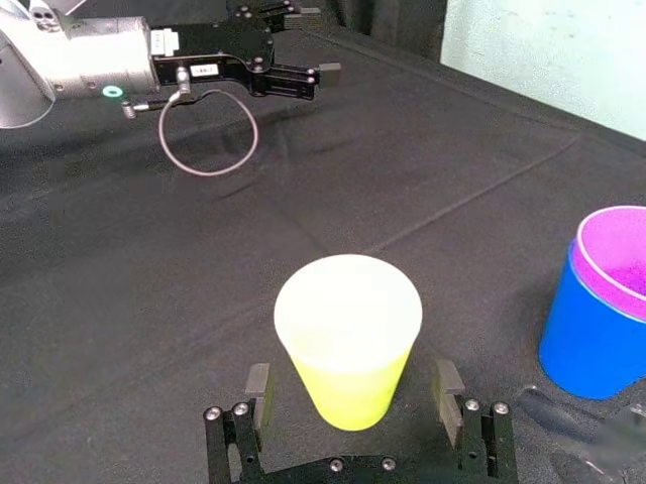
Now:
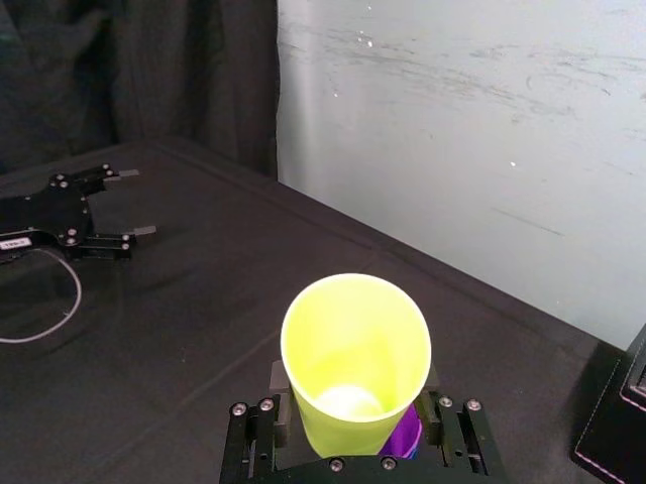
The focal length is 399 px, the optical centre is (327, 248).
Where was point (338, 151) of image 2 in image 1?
[504, 47]
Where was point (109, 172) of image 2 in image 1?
[290, 9]
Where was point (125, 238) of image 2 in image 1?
[310, 72]
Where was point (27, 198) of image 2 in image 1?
[215, 25]
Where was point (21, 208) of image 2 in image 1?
[211, 33]
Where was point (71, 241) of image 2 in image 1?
[258, 68]
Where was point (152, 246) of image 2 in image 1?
[314, 116]
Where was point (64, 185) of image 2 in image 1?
[248, 15]
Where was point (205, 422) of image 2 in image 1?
hidden
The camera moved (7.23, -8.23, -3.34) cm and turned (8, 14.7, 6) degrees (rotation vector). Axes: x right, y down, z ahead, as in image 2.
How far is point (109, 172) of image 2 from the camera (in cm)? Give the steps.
Match in image 1: (290, 9)
Lens distortion: small
Without the rotation = (290, 9) rotated by (-8, -14.7, -6) degrees = (166, 77)
Parallax in y = 77 − 172 = -95 px
Pixels from centre = 77 − 248 = -171 px
Depth = (focal length × move down − pixels from centre × move ahead) ÷ parallax = (399 × (-8.23) − (-171) × (-3.34)) ÷ (-95) = (-3283.77 − 571.14) ÷ (-95) = -3854.91 ÷ (-95) = 40.6 cm
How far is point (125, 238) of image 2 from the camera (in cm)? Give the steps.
Match in image 1: (310, 72)
Lens distortion: small
Without the rotation = (310, 72) rotated by (-8, -14.7, -6) degrees = (192, 136)
Parallax in y = 136 − 238 = -102 px
Pixels from centre = 136 − 248 = -112 px
Depth = (focal length × move down − pixels from centre × move ahead) ÷ parallax = (399 × (-8.23) − (-112) × (-3.34)) ÷ (-102) = (-3283.77 − 374.08) ÷ (-102) = -3657.85 ÷ (-102) = 35.9 cm
